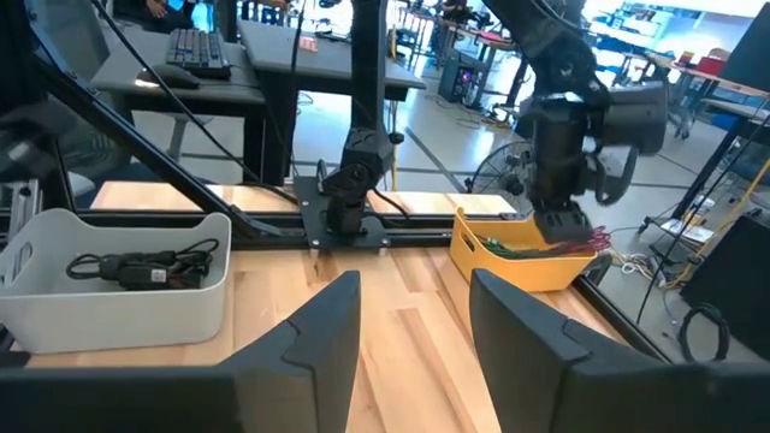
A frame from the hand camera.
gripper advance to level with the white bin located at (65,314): 19.0 centimeters.
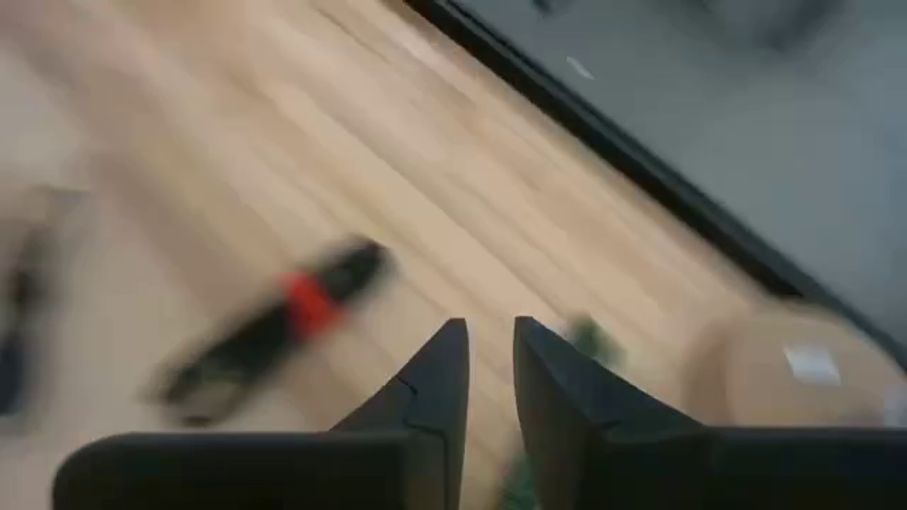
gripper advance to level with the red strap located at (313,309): 11.0 centimeters.
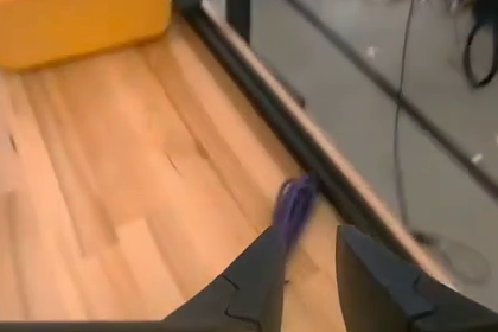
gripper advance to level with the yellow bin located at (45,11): 26.3 centimeters.
